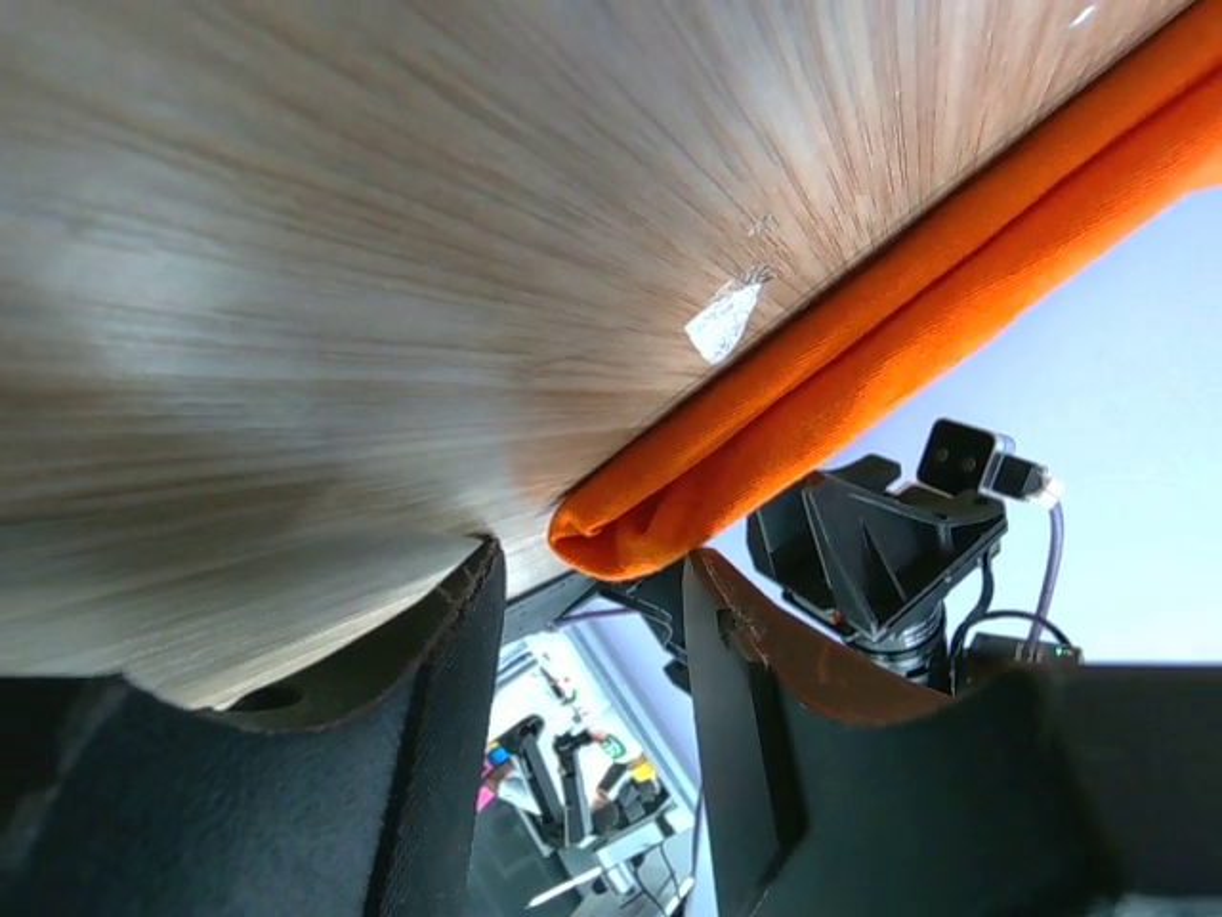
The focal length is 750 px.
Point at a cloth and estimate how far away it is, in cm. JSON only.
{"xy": [1135, 144], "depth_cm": 10.9}
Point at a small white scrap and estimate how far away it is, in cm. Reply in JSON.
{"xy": [715, 333], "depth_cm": 10.8}
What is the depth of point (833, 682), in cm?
7.8
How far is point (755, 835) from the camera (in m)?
0.08
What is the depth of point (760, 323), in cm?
12.1
